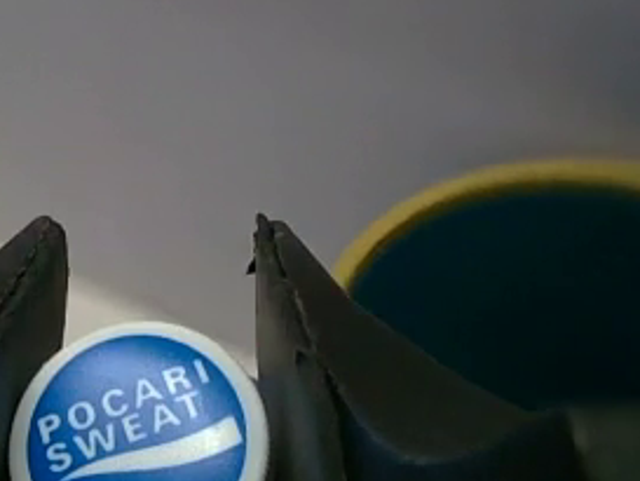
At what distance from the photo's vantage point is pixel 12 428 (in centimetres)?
10.4

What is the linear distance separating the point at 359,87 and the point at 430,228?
0.10 m

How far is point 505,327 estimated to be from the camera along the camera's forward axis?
49.9cm

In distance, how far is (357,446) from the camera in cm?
6.5

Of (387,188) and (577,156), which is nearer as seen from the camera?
(577,156)

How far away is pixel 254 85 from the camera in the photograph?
545 mm

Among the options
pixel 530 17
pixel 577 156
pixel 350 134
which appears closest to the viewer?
pixel 530 17

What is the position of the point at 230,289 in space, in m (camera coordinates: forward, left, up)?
(0.685, 0.067, -0.036)

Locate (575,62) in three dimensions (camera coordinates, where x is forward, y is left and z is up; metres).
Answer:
(0.444, -0.120, 0.085)

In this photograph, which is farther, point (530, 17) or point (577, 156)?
point (577, 156)

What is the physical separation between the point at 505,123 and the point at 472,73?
32 mm

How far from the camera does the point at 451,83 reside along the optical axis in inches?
18.98

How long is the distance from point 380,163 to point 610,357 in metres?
0.16

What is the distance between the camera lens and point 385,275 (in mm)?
440

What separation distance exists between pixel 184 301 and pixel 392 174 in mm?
251

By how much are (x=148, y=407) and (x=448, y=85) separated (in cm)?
40.3

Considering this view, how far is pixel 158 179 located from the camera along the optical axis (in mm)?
644

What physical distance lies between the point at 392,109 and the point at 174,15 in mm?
143

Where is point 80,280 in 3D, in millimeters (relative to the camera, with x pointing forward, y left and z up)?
(776, 204, -34)

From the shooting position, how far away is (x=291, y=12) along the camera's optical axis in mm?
497

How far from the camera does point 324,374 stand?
0.09 meters

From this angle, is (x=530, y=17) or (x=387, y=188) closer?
(x=530, y=17)

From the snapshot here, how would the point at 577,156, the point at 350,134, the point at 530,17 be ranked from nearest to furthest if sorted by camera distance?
1. the point at 530,17
2. the point at 577,156
3. the point at 350,134
